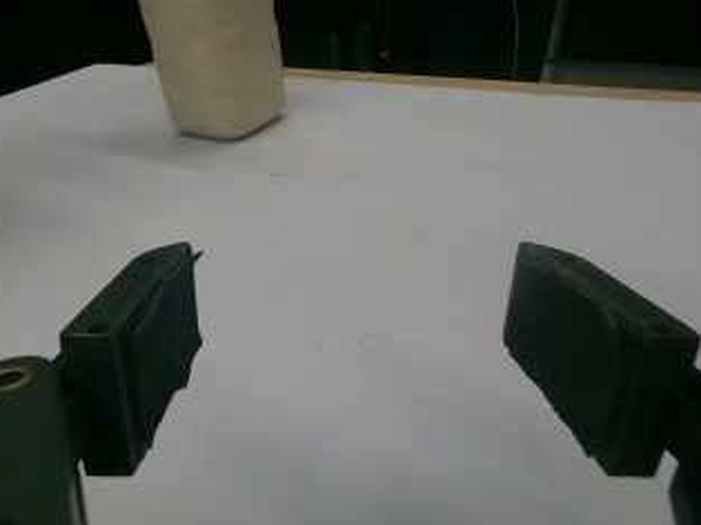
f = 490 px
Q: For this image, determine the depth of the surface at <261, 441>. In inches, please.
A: 6.3 inches.
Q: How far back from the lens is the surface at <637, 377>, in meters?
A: 0.075 meters.
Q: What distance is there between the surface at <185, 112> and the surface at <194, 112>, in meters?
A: 0.011 meters.
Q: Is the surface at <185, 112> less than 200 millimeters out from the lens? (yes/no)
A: No.
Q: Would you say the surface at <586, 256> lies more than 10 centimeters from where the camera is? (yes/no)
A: Yes.
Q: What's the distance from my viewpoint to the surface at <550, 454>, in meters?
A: 0.154 meters.
